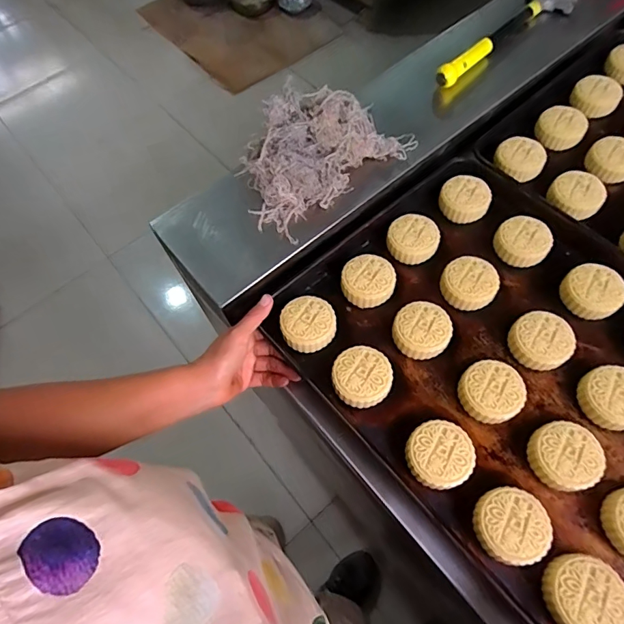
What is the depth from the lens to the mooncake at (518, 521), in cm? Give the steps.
Edges: (473, 527), (552, 527)
Physical span across the view: about 7.7 cm
Apparent span = 552 - 473 = 79 px
Focal length: about 450 px
Depth = focal length * physical span / apparent span = 450 * 7.7 / 79 = 43.9 cm
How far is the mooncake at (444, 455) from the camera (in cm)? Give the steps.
Edges: (405, 456), (476, 456)
Physical span across the view: about 7.4 cm
Apparent span = 476 - 405 = 71 px
Depth = focal length * physical span / apparent span = 450 * 7.4 / 71 = 46.9 cm
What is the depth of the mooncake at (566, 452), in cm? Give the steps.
Edges: (526, 456), (605, 456)
Physical span across the view: about 8.1 cm
Apparent span = 605 - 526 = 79 px
Depth = focal length * physical span / apparent span = 450 * 8.1 / 79 = 46.1 cm
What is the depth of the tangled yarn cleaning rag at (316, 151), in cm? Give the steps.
Edges: (238, 174), (417, 141)
Physical span across the view: about 25.3 cm
Apparent span = sqrt((417 - 238)^2 + (174 - 141)^2) = 182 px
Depth = focal length * physical span / apparent span = 450 * 25.3 / 182 = 62.6 cm
